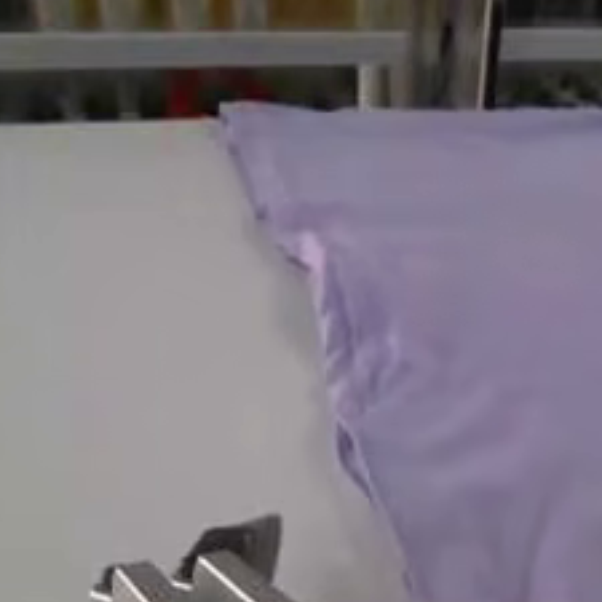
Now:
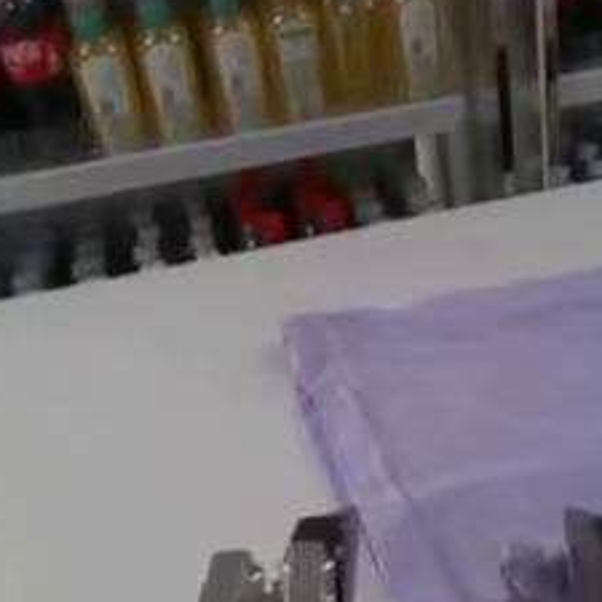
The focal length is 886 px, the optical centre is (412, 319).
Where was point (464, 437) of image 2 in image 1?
[329, 299]
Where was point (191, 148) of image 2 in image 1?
[128, 37]
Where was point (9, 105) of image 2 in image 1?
out of view
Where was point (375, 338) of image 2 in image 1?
[266, 209]
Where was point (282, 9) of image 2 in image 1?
out of view
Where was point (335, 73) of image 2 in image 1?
out of view
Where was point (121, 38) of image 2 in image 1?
out of view
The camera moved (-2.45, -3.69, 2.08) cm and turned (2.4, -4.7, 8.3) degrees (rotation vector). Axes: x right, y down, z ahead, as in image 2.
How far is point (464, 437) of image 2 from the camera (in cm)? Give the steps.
In image 1: (329, 299)
Lens distortion: small
With the camera's turn undone = (329, 299) rotated by (-2.4, 4.7, -8.3) degrees = (402, 343)
Parallax in y = 343 - 437 = -94 px
Pixels from centre = 343 - 319 = 24 px
Depth = (focal length × move down - pixels from centre × move ahead) / parallax = (886 × (-3.69) - 24 × 2.08) / (-94) = (-3269.34 - 49.92) / (-94) = -3319.26 / (-94) = 35.3 cm
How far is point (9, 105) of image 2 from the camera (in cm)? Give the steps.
In image 1: out of view, so can't triangulate
Depth ≈ 95.4 cm
